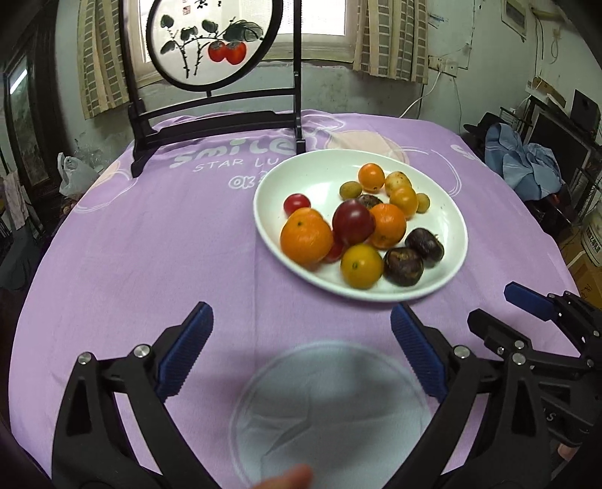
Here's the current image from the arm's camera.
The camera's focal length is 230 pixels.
**Question:** The yellow-orange fruit at (x=361, y=265) is fixed in place. Closer to the camera or farther from it: which way does the white plate at (x=447, y=211) have to go to reach it?
**Answer:** Closer

**Question:** From this view, does the dark red plum appear narrower than 5cm? Answer yes or no.
**Answer:** Yes

**Question:** Please say which way the white plate at (x=447, y=211) must be moved horizontally for it to be centred in this photo.
**Answer:** Left

**Question:** If you use the dark red plum as a reference, is the white plate at (x=447, y=211) on the left or the right in the photo?
**Answer:** Right

**Question:** With respect to the yellow-orange fruit at (x=361, y=265), what is the relative position of the dark red plum at (x=353, y=222) along the camera's left/right, up/down and forward/back axes?
**Answer:** Left: 0.5cm, up: 3.5cm, forward: 0.9cm

